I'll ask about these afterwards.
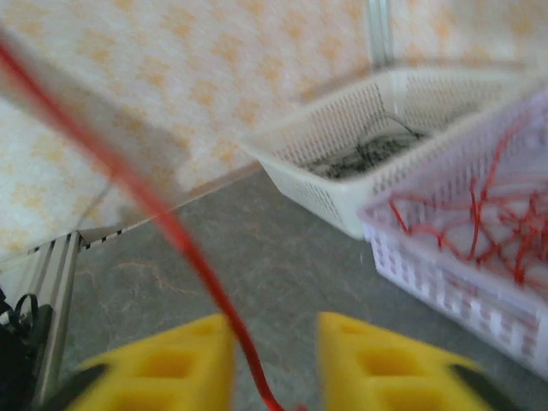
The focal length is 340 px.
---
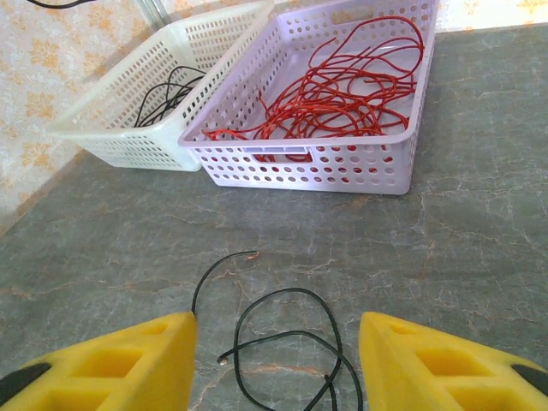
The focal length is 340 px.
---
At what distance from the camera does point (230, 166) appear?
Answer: 15.1 in
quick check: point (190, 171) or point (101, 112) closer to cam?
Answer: Point (190, 171)
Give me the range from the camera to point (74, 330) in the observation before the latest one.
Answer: 16.1 in
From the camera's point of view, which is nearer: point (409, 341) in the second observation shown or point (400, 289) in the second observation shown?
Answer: Point (409, 341) in the second observation shown
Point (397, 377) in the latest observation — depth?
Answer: 2.6 in
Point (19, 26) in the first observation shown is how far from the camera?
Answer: 19.4 in
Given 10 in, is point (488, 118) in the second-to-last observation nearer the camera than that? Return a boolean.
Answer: False
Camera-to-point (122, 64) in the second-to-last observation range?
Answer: 22.2 in
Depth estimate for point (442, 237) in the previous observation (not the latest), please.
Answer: 14.4 in
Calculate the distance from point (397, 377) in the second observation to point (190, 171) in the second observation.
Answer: 17.3 in
